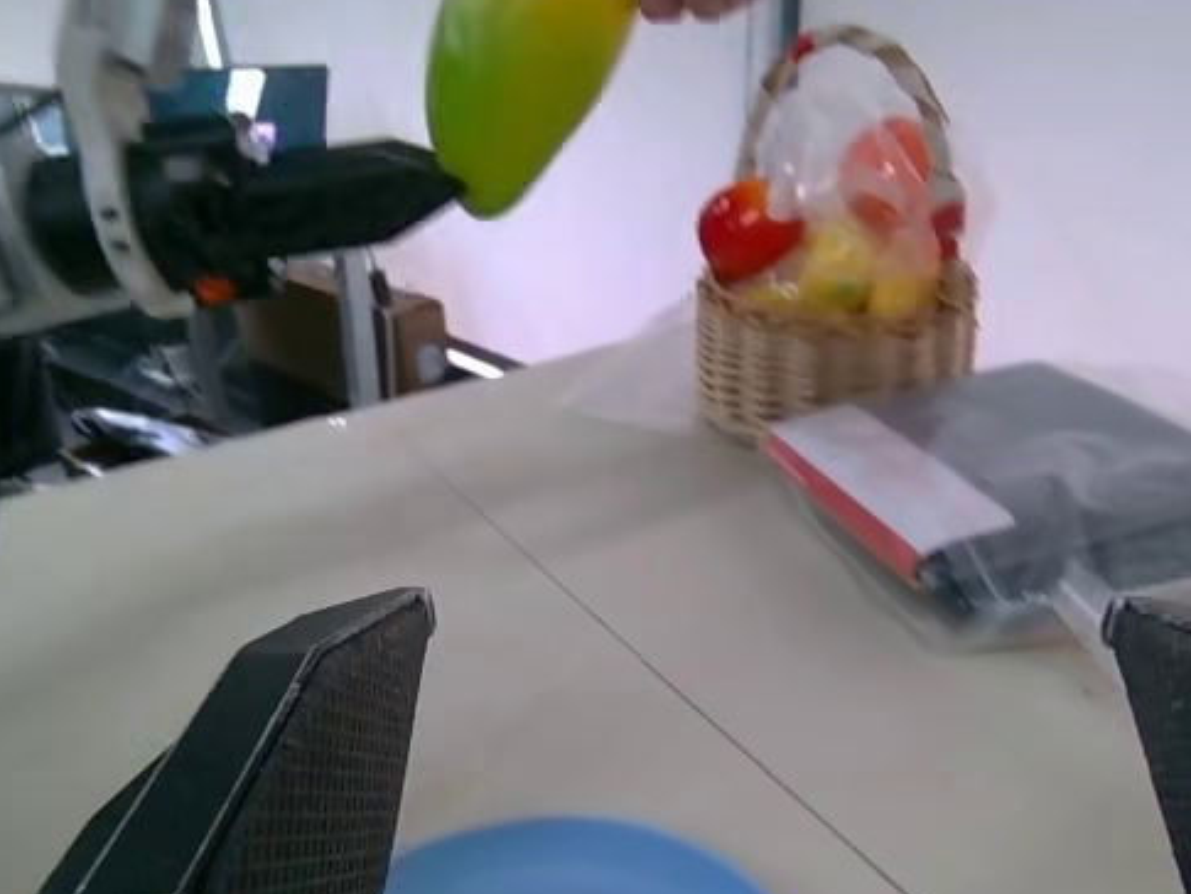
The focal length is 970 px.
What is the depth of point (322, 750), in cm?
7.3
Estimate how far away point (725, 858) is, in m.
0.380
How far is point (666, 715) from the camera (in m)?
0.454
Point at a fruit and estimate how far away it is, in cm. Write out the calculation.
Location: (524, 57)
Endpoints: (428, 101), (595, 101)
Span in pixels = 595 − 428 = 167 px
Actual span ≈ 5.6 cm
Depth = focal length × actual span / span in pixels = 970 × 5.6 / 167 = 32.5 cm
